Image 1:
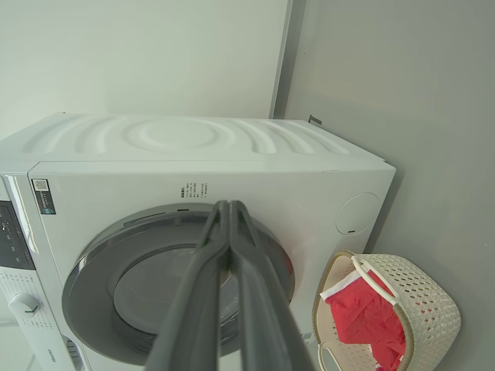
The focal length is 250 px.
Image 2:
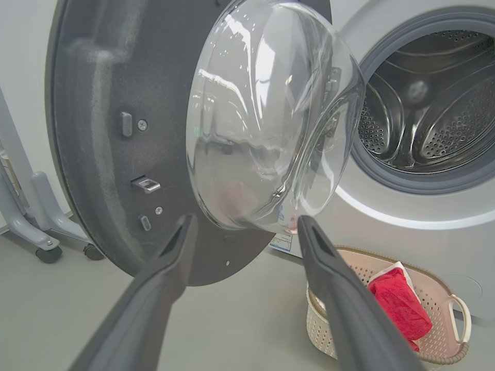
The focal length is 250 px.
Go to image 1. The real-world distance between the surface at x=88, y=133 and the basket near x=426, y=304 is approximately 73.5 centimetres.
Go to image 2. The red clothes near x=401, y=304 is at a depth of 46.7 centimetres.
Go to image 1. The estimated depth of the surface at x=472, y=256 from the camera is 43.5 centimetres.
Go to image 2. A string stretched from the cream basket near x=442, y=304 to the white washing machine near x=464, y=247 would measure 12.9 centimetres.
